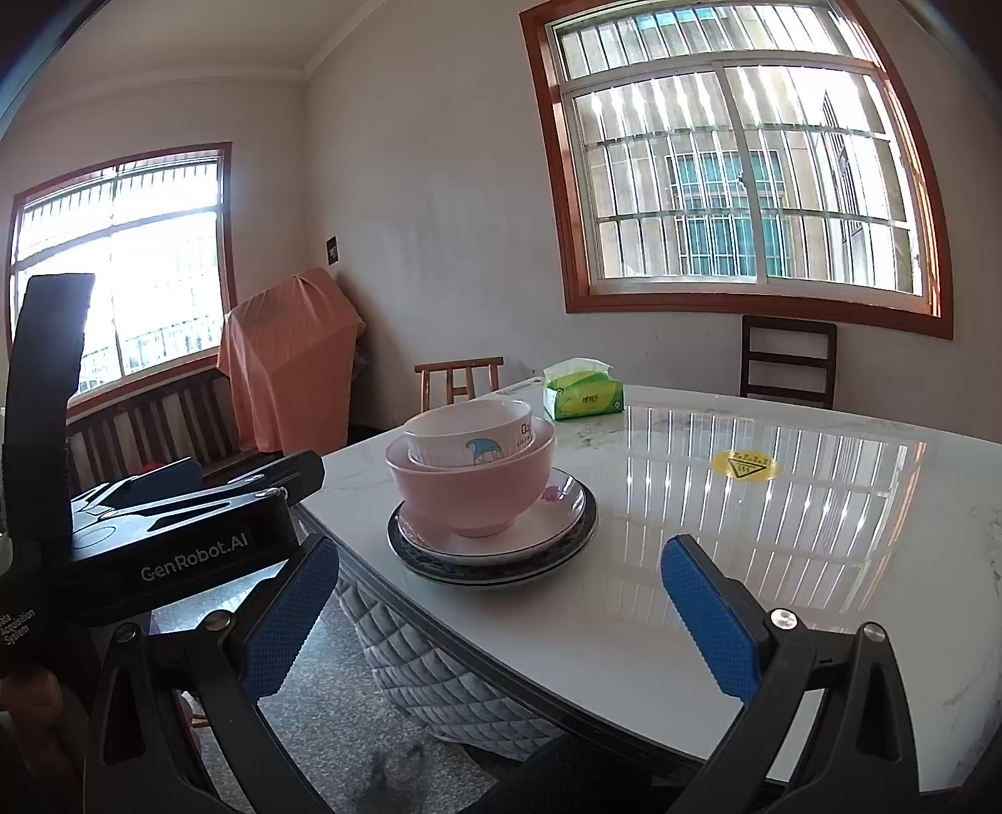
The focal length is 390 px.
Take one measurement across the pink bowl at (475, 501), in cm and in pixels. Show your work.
Actual span: about 12.3 cm
Edges: (400, 491), (550, 471)
Apparent span = sqrt((550 - 400)^2 + (491 - 471)^2) = 151 px
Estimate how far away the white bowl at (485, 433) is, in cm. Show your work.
Actual span: about 10.1 cm
Edges: (408, 445), (531, 422)
Apparent span = sqrt((531 - 408)^2 + (445 - 422)^2) = 125 px
Depth = focal length * actual span / apparent span = 390 * 10.1 / 125 = 31.5 cm
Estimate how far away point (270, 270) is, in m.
2.392
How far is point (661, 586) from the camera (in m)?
0.268
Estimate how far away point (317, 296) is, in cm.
216.6
